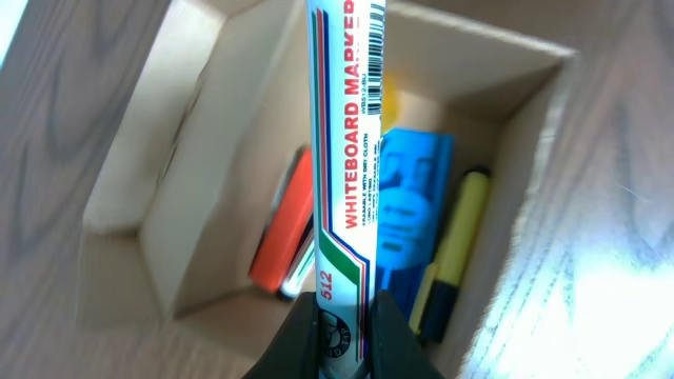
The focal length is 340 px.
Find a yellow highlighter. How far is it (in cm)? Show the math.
Pixel: (438, 290)
Opposite edges: (422, 336), (483, 167)
Span in pixels = √((483 − 422)² + (336 − 167)²) = 180 px
True span ≈ 11.3 cm
Depth = focal length × true span / span in pixels = 340 × 11.3 / 180 = 21.3 cm
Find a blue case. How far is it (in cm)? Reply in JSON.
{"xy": [417, 152], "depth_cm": 24.8}
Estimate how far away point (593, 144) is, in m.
0.239
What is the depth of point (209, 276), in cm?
19.1
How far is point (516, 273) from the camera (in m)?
0.239
